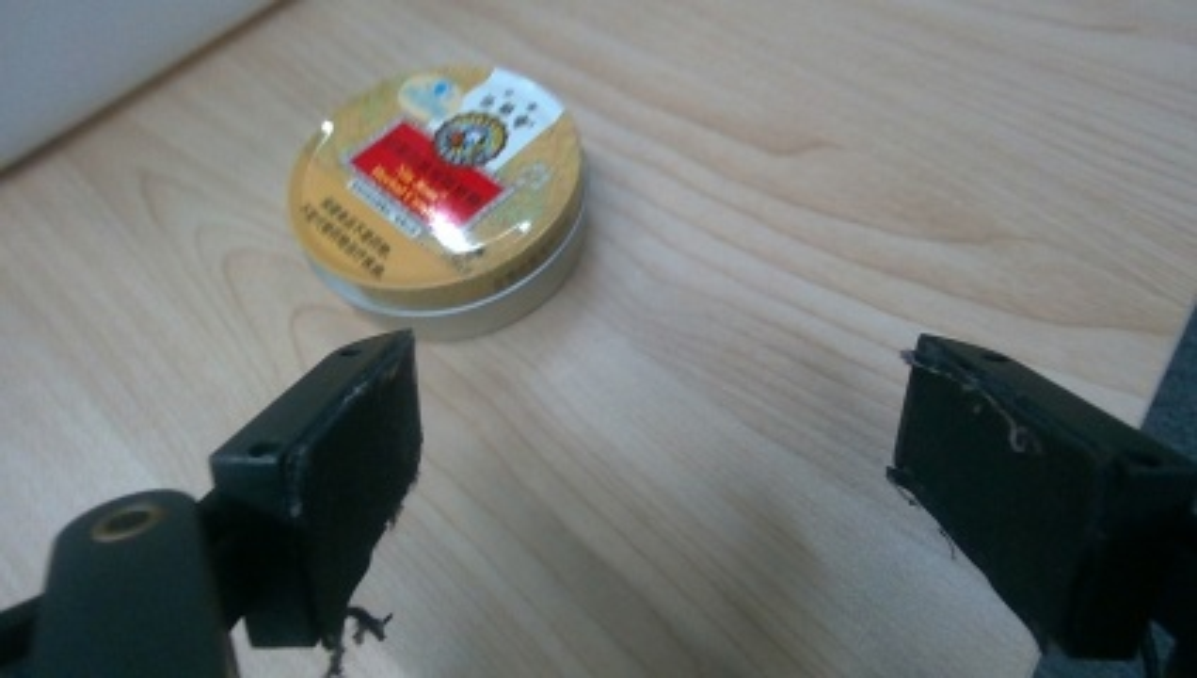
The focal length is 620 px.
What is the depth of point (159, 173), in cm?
18.1
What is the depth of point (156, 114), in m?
0.19
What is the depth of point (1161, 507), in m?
0.06
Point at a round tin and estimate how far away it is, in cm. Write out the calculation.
Location: (433, 201)
Opposite edges: (289, 201), (582, 201)
Size in the image = 582 − 289 = 293 px
True size ≈ 6.8 cm
Distance from the camera = focal length × true size ÷ size in the image = 620 × 6.8 ÷ 293 = 14.4 cm
